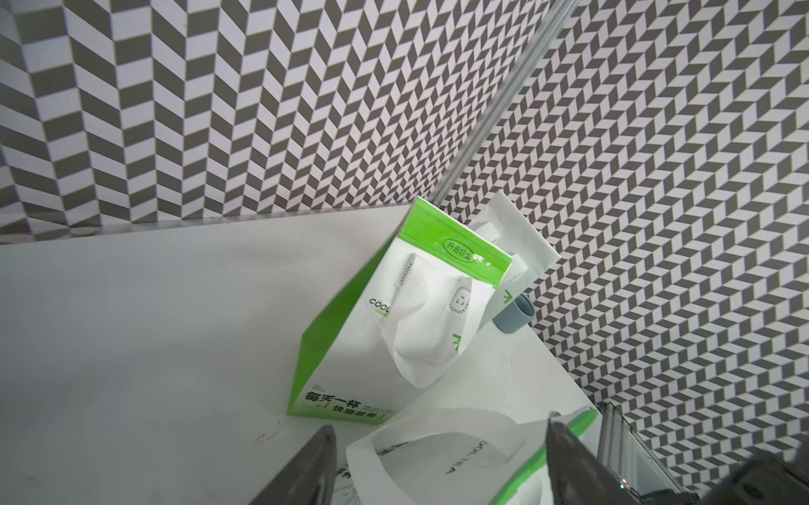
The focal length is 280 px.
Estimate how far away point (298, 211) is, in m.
0.515
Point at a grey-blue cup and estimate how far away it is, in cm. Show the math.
Pixel: (515, 316)
Edge pixels: (500, 330), (530, 302)
Apparent size = √((530 − 500)² + (330 − 302)²) = 41 px
Actual size ≈ 9.6 cm
Distance from the camera = focal length × actual size / apparent size = 280 × 9.6 / 41 = 65.6 cm
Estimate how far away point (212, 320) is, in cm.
33.7
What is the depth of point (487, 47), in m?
0.540
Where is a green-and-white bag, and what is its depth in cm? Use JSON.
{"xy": [392, 332], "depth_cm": 24.5}
